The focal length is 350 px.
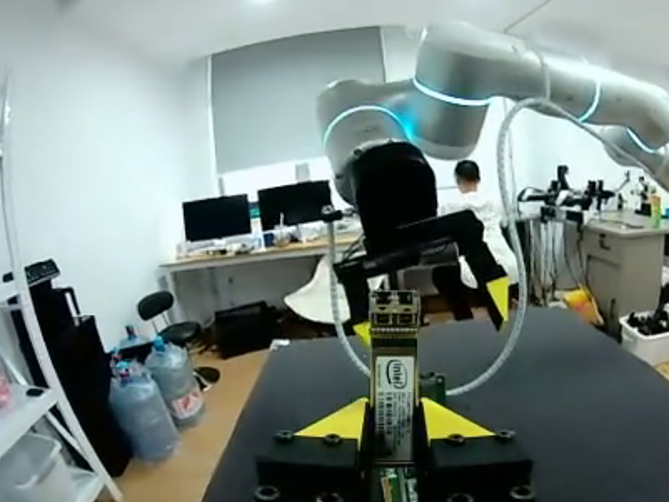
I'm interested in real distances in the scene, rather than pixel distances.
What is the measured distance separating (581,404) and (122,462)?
182.9cm

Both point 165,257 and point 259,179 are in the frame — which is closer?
point 165,257

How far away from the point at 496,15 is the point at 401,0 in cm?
88.7

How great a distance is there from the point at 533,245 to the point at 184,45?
3.432 meters

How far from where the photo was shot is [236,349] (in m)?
2.612

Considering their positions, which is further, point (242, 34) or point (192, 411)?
point (242, 34)

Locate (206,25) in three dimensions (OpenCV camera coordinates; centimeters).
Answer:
(-111.4, -180.2, 228.4)

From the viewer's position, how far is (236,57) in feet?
9.714

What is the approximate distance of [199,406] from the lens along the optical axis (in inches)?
66.92

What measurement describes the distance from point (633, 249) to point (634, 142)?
156.0cm

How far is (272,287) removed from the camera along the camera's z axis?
3.164m

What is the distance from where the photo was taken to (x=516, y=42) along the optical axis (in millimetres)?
323

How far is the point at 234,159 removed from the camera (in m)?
3.158

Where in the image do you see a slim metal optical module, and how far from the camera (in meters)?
(394,362), 0.092 meters

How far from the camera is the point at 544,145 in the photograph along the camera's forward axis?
2.705 meters

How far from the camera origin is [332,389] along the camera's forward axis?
0.563 m

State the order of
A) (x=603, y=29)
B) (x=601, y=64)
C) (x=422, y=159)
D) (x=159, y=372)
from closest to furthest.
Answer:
1. (x=422, y=159)
2. (x=159, y=372)
3. (x=603, y=29)
4. (x=601, y=64)

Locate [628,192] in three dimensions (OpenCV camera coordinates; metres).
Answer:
(2.500, -0.561, 2.228)
